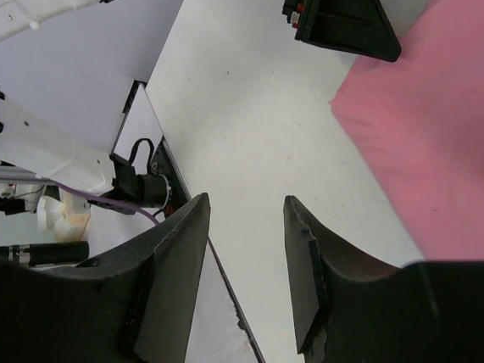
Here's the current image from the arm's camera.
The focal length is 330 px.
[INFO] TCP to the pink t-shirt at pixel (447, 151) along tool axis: 3.7in.
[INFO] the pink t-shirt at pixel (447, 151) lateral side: Right.
